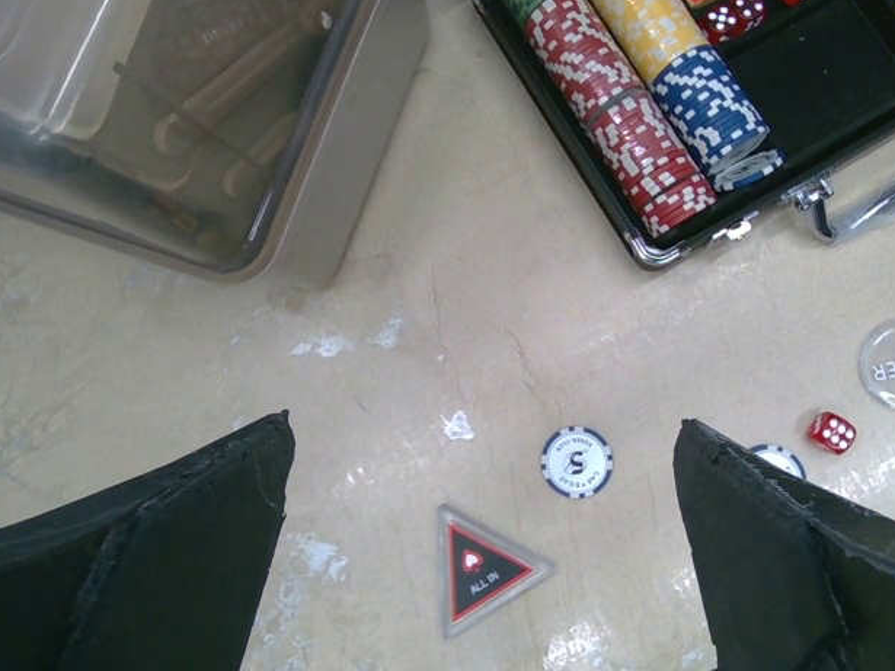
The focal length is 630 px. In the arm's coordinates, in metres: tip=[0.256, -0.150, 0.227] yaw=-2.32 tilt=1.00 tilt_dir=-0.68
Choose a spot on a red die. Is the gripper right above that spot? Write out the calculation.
Red die: pixel (831, 430)
Where the gripper would land: (538, 428)
Offset right in the picture ≈ 0.158 m
Offset up in the picture ≈ 0.000 m
Picture right, in the arm's axes = (cos(yaw), sin(yaw)) = (cos(-2.32), sin(-2.32)) = (-0.681, -0.732)
Picture up, in the arm's axes = (-sin(yaw), cos(yaw)) = (0.732, -0.681)
Move = offset right × picture right + offset up × picture up = 0.158 × (-0.681, -0.732) + 0.000 × (0.732, -0.681) = (-0.108, -0.116) m
Goal = tip + move = (0.256, -0.150) + (-0.108, -0.116) = (0.148, -0.266) m
Distance to move = √((-0.108)² + (-0.116)²) = 0.158 m
Lined up (within 0.02 m)? 0.158 ≥ 0.02, so no
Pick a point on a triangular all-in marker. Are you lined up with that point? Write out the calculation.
Triangular all-in marker: pixel (492, 569)
Where the gripper would land: (538, 428)
Offset right in the picture ≈ -0.024 m
Offset up in the picture ≈ -0.077 m
Picture right, in the arm's axes = (cos(yaw), sin(yaw)) = (cos(-2.32), sin(-2.32)) = (-0.681, -0.732)
Picture up, in the arm's axes = (-sin(yaw), cos(yaw)) = (0.732, -0.681)
Move = offset right × picture right + offset up × picture up = -0.024 × (-0.681, -0.732) + (-0.077) × (0.732, -0.681) = (-0.040, 0.070) m
Goal = tip + move = (0.256, -0.150) + (-0.040, 0.070) = (0.216, -0.080) m
Distance to move = √((-0.040)² + 0.070²) = 0.081 m
Lined up (within 0.02 m)? 0.081 ≥ 0.02, so no
